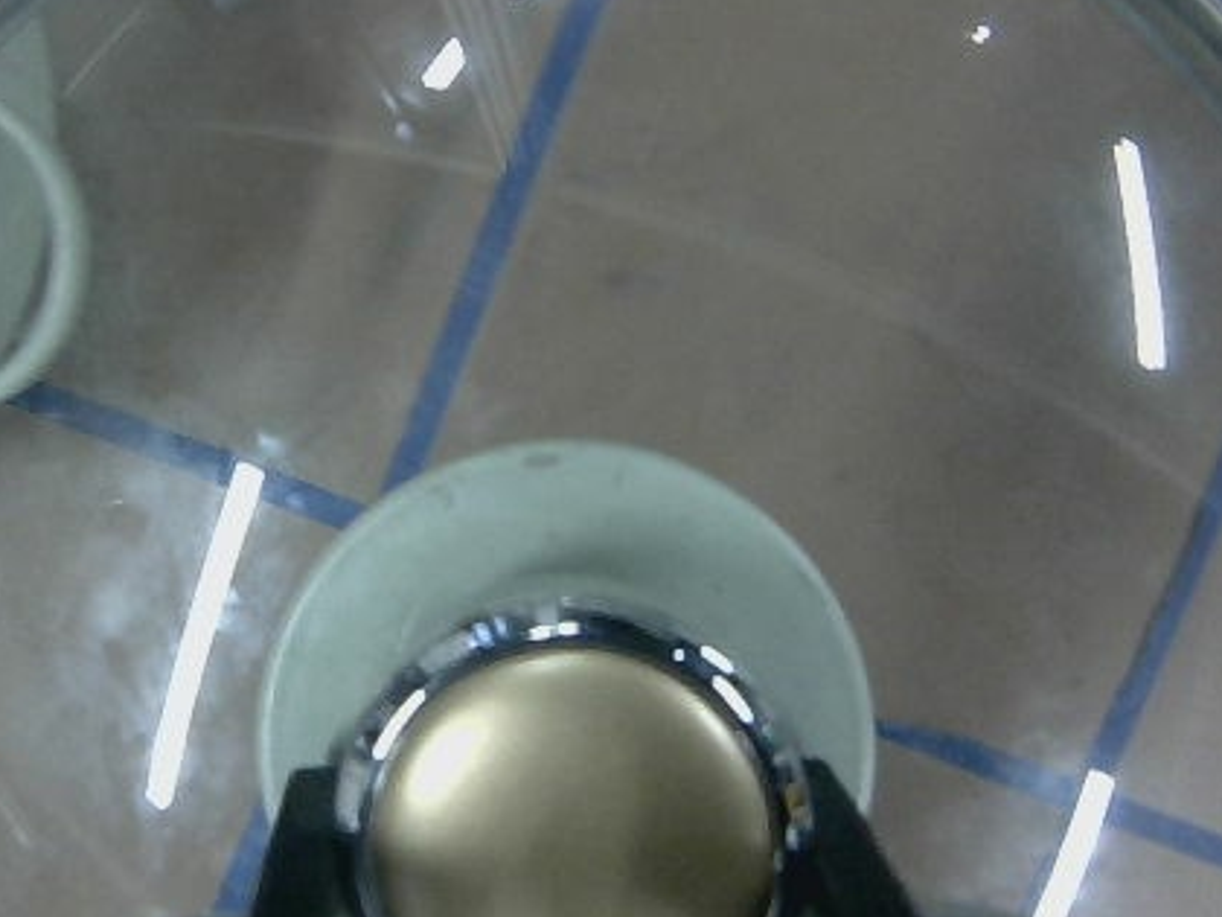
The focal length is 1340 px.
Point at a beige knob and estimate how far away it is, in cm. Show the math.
Location: (568, 828)
Opposite edges: (368, 842), (775, 842)
Span in pixels = 775 − 368 = 407 px
Physical span ≈ 4.1 cm
Depth = focal length × physical span ÷ span in pixels = 1340 × 4.1 ÷ 407 = 13.5 cm
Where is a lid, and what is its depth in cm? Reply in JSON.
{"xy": [702, 114], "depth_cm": 38.1}
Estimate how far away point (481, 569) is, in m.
0.163
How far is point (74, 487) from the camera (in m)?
0.375
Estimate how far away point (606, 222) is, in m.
0.390
